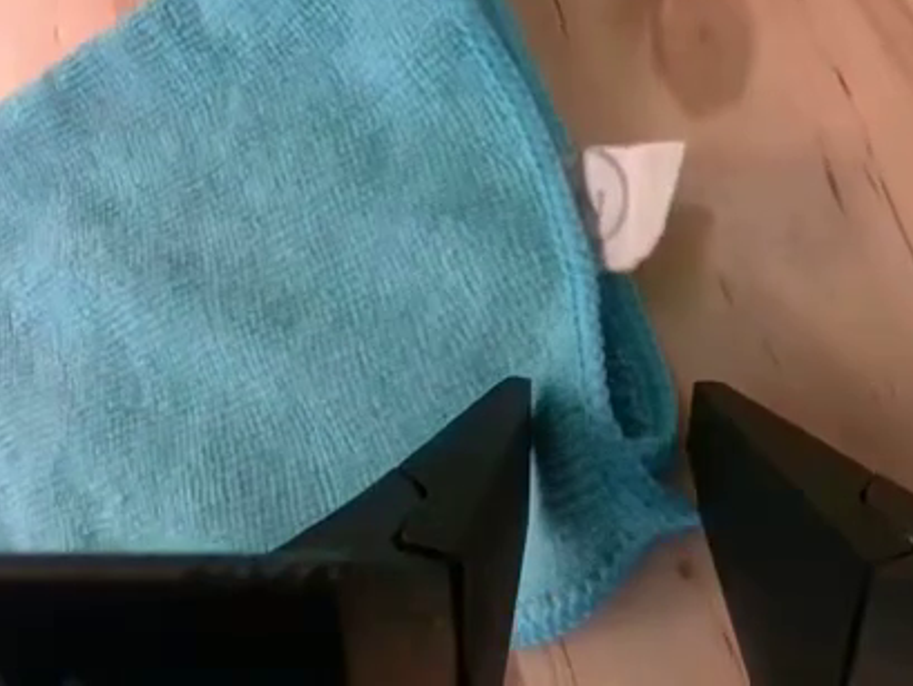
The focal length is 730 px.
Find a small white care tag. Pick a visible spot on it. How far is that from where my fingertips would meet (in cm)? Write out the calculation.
Where the fingertips would meet: at (626, 416), depth ≈ 11.0 cm
Small white care tag: at (632, 202), depth ≈ 11.1 cm
Forward = object depth − fingertip depth = 11.1 − 11.0 = 0.1 cm
Right of the fingertips ≈ 0.1 cm
Down from the fingertips ≈ -3.3 cm
Total distance = √(forward² + right² + down²) = √(0.1² + 0.1² + (-3.3)²) = 3.3 cm
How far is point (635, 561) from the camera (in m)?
0.104
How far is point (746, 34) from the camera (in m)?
0.112
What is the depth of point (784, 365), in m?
0.101
